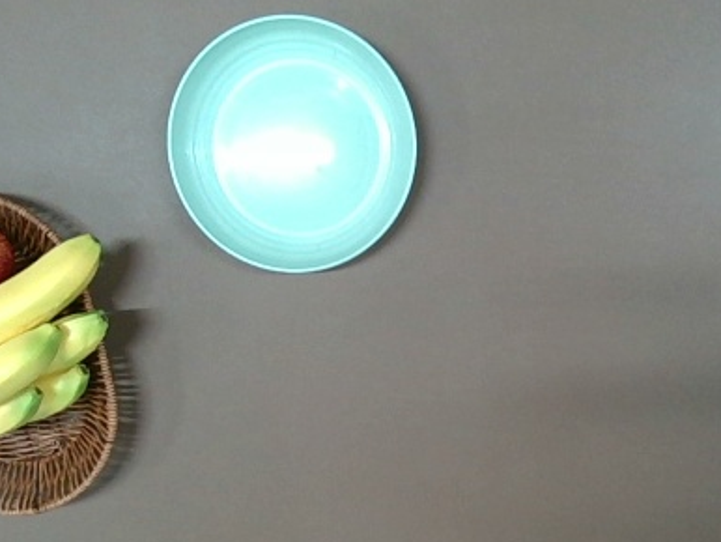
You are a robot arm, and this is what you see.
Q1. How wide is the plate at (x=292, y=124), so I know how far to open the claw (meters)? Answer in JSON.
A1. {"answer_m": 0.20}

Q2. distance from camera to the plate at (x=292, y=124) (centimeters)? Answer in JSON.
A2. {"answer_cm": 59}

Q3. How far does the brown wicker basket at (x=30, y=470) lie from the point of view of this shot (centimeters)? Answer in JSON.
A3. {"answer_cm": 64}

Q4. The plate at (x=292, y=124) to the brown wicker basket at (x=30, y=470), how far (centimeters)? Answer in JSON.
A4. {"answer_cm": 38}

